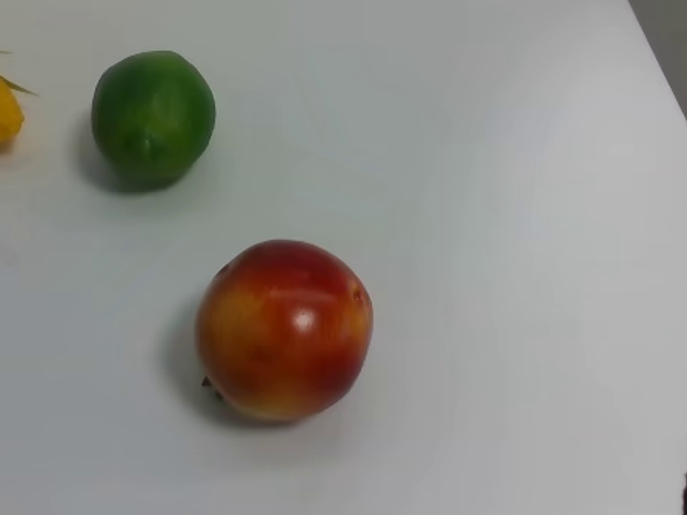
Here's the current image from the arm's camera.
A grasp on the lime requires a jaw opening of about 0.066 m.
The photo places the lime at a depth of 0.477 m.
